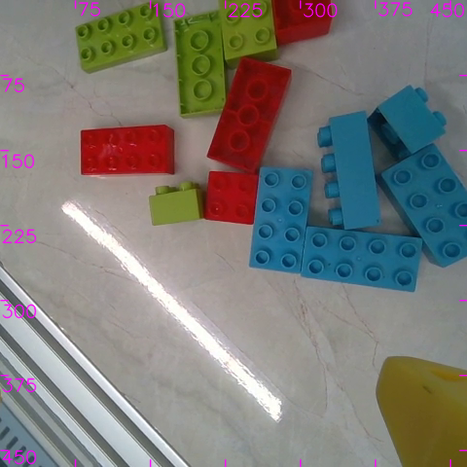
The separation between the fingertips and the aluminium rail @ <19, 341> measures 26.7 centimeters.
